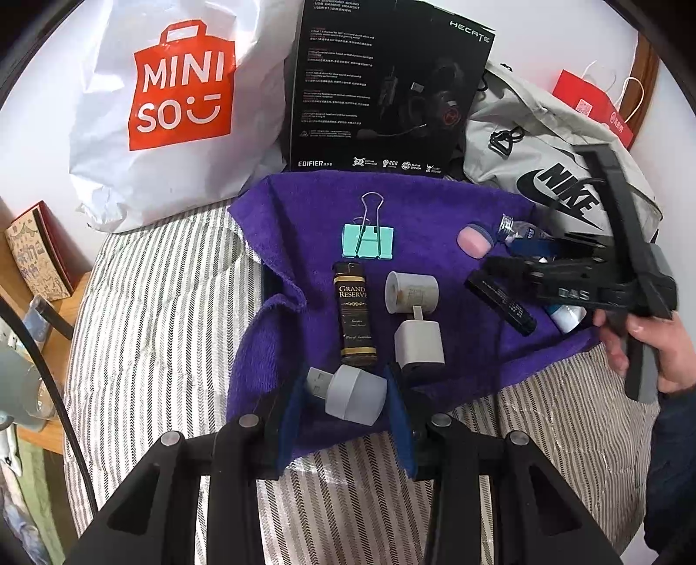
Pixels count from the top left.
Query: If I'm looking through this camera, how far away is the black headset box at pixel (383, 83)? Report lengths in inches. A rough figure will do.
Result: 8
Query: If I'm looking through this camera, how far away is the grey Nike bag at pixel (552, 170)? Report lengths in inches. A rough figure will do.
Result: 9
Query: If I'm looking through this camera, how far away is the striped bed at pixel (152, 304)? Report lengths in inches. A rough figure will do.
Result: 7
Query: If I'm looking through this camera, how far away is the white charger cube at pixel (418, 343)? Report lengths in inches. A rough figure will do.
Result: 6
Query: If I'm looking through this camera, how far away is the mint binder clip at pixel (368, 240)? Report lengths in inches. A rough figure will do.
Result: 8
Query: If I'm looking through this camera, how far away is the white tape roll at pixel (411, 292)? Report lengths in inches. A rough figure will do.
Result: 7
